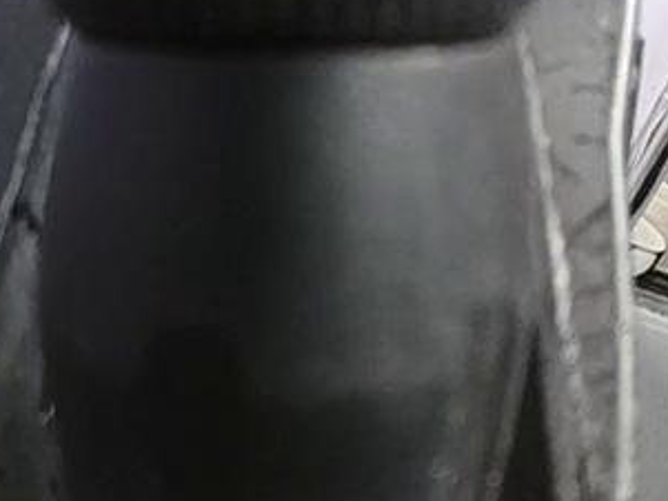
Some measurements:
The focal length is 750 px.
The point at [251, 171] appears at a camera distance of 0.04m.
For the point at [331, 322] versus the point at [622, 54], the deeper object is the point at [622, 54].
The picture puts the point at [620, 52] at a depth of 0.07m.
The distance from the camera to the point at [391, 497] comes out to 0.05m.
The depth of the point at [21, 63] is 0.07m.
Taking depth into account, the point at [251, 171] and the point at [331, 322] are 0.01m apart.
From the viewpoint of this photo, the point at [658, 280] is 0.86m away.
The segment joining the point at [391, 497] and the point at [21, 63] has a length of 0.06m.
